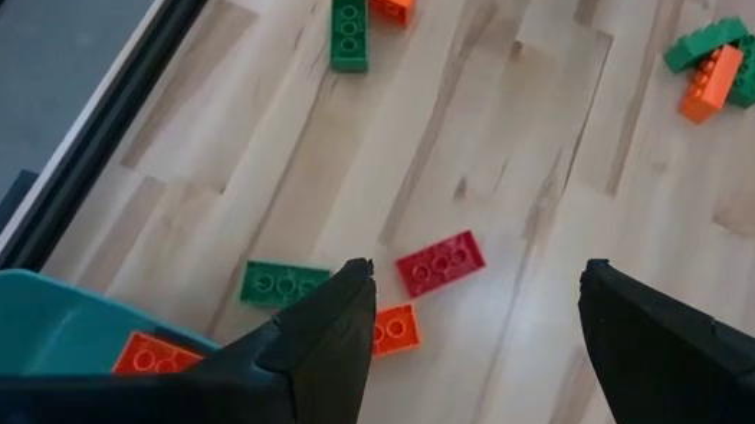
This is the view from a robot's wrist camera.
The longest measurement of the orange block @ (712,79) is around 0.072 metres.
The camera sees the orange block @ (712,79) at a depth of 0.405 metres.
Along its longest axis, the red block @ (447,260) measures 0.064 metres.
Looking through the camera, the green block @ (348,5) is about 0.410 metres away.
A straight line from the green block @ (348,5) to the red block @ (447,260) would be 0.241 metres long.
